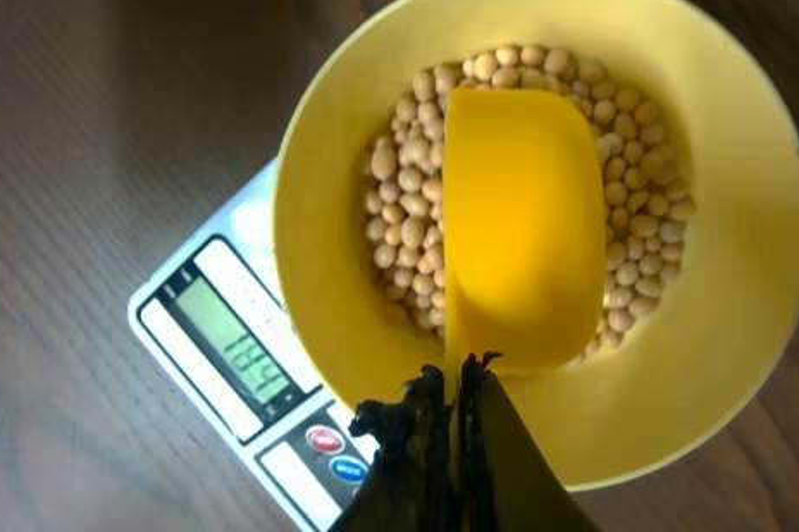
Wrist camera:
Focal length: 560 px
How long is the yellow scoop in reality (inches)? Just the number.
Answer: 2.5
